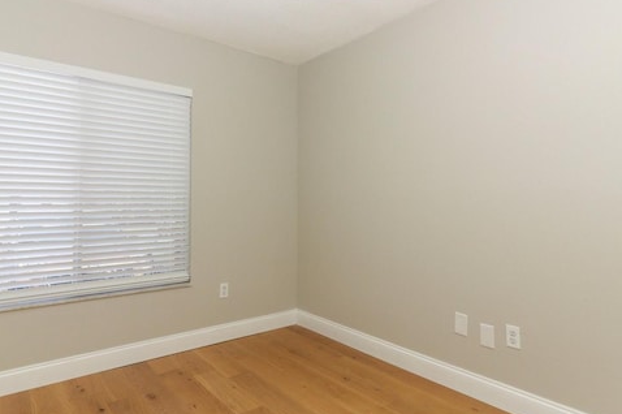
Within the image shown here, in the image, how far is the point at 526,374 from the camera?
6.70 feet

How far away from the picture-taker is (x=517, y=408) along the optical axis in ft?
6.75

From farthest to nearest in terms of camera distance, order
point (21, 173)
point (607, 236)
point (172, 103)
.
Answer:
1. point (172, 103)
2. point (21, 173)
3. point (607, 236)

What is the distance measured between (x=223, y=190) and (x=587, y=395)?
8.83ft

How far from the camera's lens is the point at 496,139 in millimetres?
2156

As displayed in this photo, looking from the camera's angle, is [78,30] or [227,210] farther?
[227,210]

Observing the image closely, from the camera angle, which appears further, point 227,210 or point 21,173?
point 227,210

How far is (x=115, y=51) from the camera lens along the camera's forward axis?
8.63ft

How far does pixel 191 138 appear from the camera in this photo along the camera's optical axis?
3.00 m

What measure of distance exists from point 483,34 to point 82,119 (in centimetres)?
263

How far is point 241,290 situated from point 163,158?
51.2 inches

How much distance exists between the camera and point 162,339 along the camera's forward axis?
286cm

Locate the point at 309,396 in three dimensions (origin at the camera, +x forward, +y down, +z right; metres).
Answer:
(2.27, 1.13, -0.01)

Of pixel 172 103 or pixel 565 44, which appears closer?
pixel 565 44

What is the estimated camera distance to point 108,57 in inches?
103

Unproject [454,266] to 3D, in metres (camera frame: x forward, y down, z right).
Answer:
(2.37, 0.37, 0.90)

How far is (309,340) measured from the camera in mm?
3200

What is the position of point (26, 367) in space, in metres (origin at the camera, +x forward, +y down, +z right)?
(2.34, 0.99, -1.76)

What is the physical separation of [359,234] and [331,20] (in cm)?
165

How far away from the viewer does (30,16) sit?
7.61 ft

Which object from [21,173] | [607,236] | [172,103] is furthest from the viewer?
[172,103]

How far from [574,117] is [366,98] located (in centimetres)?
147

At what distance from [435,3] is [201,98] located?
1883 millimetres
